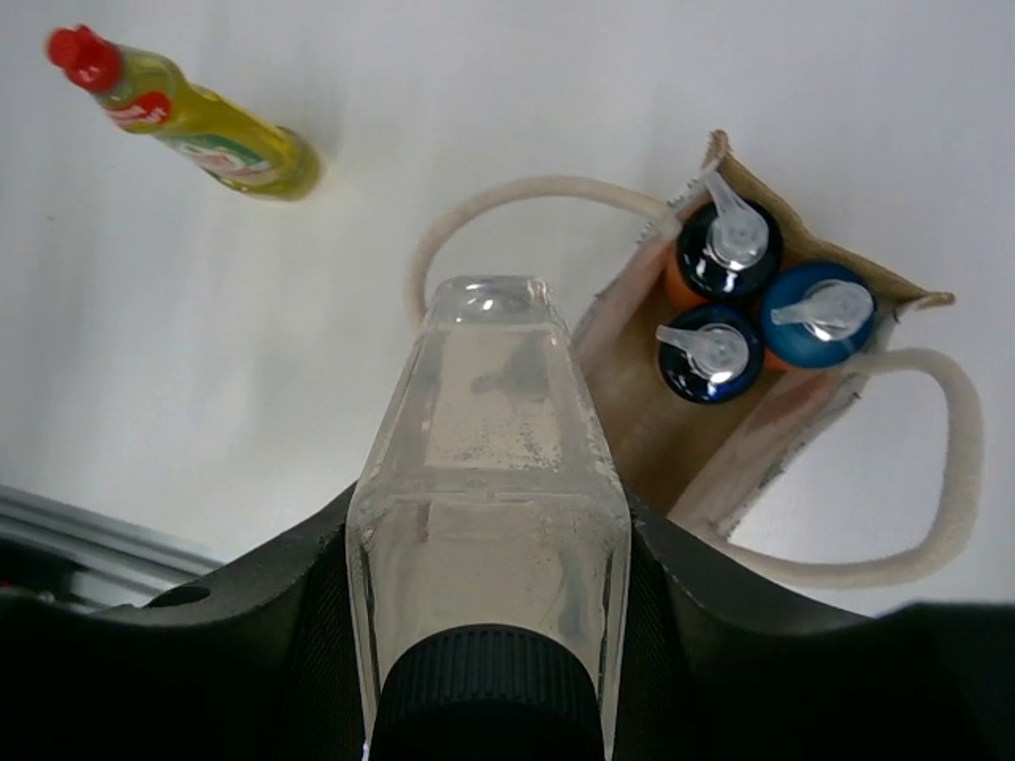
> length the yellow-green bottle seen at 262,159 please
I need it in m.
It's 0.199 meters long.
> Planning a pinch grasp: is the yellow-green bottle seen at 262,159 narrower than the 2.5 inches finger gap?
Yes.
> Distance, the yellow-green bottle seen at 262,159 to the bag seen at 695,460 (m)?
Best guess: 0.386 meters.
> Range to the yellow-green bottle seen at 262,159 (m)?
I'd estimate 0.450 meters.
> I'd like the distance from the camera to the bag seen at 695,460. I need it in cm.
Approximately 45.9 centimeters.
